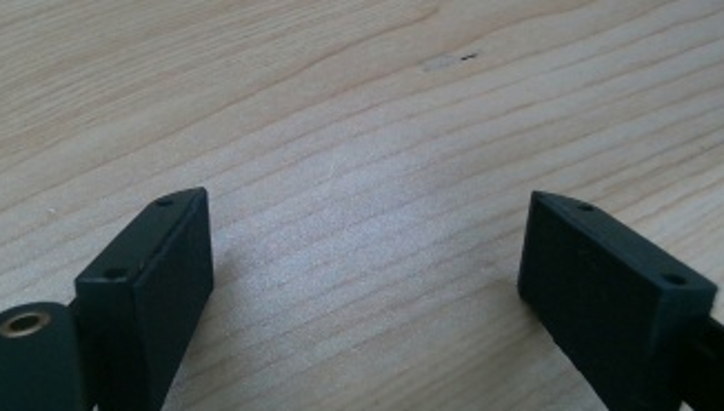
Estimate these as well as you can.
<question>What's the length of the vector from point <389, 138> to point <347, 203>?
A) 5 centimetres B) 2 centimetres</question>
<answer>B</answer>
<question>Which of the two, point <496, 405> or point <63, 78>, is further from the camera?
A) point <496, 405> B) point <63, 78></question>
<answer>B</answer>
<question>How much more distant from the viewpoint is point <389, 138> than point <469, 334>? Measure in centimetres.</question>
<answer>2 centimetres</answer>
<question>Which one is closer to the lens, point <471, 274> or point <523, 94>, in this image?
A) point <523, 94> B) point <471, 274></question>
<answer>B</answer>
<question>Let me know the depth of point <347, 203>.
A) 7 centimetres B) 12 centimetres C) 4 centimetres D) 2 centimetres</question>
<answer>B</answer>
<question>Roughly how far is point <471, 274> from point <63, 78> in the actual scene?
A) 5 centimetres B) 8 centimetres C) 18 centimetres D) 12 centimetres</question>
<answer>D</answer>
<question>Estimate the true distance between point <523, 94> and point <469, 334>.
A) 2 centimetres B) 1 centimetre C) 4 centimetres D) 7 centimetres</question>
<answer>D</answer>
